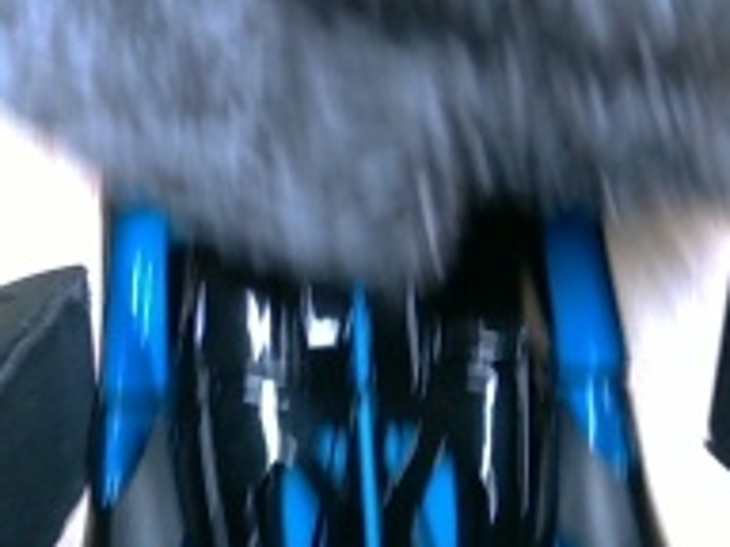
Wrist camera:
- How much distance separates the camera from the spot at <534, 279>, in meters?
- That's 0.091 meters.
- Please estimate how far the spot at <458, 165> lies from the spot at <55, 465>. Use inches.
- Close to 1.9 inches.
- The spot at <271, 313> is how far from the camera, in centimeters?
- It's 8.9 centimeters away.
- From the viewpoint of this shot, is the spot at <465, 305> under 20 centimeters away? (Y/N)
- Y.
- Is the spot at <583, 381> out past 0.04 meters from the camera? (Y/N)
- Y.
